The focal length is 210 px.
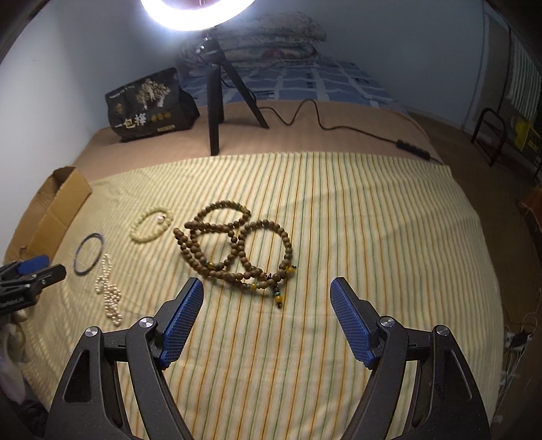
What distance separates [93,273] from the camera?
0.195 m

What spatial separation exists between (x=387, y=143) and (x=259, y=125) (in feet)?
0.795

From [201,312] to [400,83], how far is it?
1.722m

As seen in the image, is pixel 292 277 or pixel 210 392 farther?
pixel 292 277

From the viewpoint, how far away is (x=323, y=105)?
16.21 inches

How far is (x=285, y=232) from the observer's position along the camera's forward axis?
20.6 centimetres

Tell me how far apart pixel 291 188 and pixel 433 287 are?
0.199 m

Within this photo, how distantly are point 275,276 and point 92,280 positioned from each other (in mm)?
230

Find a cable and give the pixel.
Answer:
(319, 116)

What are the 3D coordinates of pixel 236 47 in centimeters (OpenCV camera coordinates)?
(-14.5, -87.0, 73.6)

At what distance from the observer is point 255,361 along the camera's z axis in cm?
14.0

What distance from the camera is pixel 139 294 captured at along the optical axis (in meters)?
0.179

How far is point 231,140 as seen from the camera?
13.54 inches

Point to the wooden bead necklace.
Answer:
[250, 270]

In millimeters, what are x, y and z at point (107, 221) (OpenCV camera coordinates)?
(-241, -6, 249)

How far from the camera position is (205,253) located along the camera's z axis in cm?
20.1

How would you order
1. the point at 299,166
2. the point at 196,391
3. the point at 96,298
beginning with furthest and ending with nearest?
the point at 299,166, the point at 96,298, the point at 196,391

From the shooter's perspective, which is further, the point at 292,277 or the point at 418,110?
the point at 418,110

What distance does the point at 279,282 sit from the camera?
17.9 cm
